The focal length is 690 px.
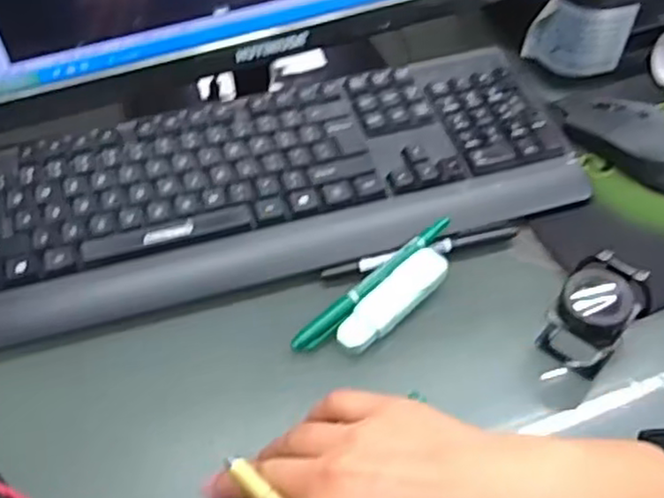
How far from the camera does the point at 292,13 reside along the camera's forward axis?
52.7 cm

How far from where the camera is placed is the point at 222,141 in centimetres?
50.7

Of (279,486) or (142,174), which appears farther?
(142,174)

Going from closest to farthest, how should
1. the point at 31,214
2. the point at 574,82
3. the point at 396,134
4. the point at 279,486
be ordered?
the point at 279,486 < the point at 31,214 < the point at 396,134 < the point at 574,82

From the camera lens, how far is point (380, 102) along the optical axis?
534mm

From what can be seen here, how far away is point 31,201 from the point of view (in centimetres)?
47.4

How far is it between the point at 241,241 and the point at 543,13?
0.322 meters

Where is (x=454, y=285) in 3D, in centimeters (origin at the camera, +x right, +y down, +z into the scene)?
(8.2, 2.4, 46.2)

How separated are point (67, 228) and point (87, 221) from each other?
14 mm

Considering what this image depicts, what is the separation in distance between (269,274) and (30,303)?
15.6 centimetres

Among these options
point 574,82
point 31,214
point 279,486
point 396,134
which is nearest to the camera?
point 279,486

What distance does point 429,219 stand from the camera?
48.2 centimetres

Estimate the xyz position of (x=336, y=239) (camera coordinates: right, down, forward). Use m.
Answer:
(0.003, -0.006, 0.473)

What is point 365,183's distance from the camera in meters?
0.489

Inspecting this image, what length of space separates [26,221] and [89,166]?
0.059 meters

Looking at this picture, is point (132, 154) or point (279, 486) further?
point (132, 154)

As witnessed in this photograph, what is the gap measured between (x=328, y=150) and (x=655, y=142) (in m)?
0.246

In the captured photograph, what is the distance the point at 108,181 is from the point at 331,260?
0.168m

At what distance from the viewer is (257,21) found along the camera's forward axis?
522 millimetres

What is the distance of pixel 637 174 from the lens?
0.533m

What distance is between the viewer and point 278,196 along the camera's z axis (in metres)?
0.478

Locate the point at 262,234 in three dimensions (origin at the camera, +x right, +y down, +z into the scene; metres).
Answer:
(-0.048, -0.010, 0.471)
